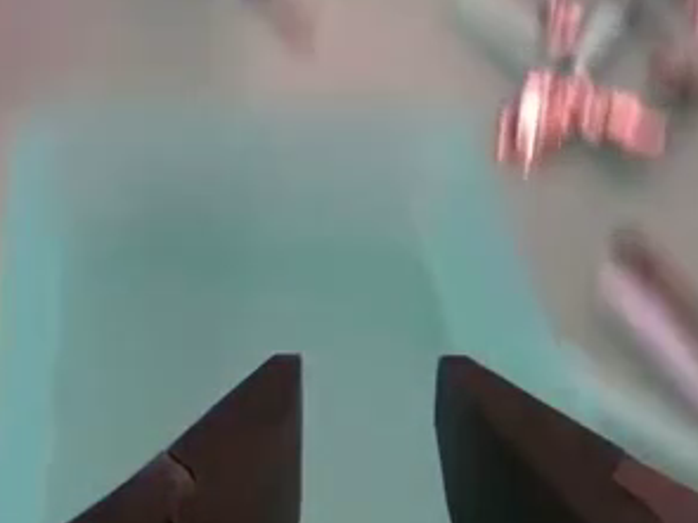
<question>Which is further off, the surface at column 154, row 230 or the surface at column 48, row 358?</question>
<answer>That would be the surface at column 154, row 230.</answer>
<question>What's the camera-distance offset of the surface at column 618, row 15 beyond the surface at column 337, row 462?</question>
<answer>The surface at column 618, row 15 is farther by 0.226 m.</answer>
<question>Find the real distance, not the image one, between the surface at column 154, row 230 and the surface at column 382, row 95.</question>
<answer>Around 0.164 m, point to point.</answer>
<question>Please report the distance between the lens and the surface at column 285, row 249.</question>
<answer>Somewhere near 0.356 m.</answer>
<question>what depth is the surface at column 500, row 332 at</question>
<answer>That's 0.345 m.</answer>
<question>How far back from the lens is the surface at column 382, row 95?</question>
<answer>About 0.443 m.</answer>
